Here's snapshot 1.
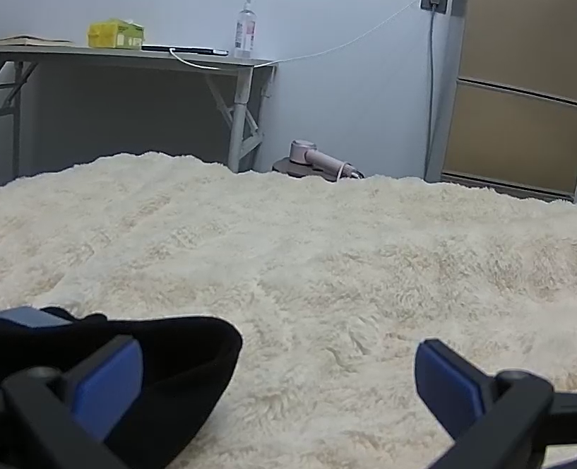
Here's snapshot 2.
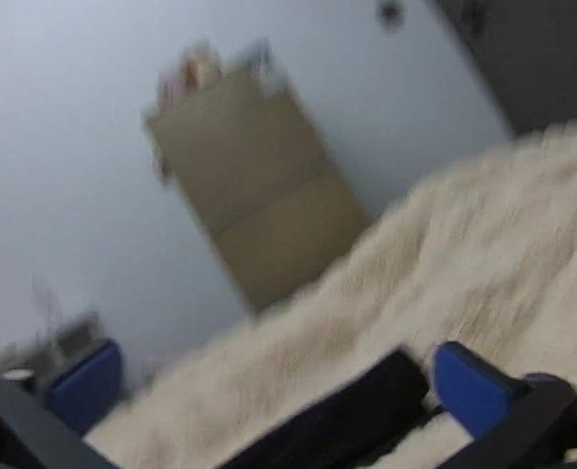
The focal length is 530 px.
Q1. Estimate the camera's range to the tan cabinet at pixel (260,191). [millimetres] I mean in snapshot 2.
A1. ~1378 mm

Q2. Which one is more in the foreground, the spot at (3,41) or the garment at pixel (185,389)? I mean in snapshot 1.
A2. the garment at pixel (185,389)

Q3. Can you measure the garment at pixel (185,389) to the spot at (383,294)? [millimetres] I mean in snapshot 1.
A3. ~243 mm

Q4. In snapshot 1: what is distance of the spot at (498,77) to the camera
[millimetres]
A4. ~1208 mm

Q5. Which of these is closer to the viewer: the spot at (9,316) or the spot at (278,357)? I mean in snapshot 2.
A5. the spot at (278,357)

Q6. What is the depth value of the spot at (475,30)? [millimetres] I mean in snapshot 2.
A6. ~1824 mm

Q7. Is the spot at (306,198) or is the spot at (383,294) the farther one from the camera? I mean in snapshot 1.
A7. the spot at (306,198)

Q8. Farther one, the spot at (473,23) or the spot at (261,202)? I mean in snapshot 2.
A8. the spot at (473,23)

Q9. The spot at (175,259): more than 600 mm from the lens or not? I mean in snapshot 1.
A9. no

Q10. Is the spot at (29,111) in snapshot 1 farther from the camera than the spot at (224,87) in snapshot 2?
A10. yes

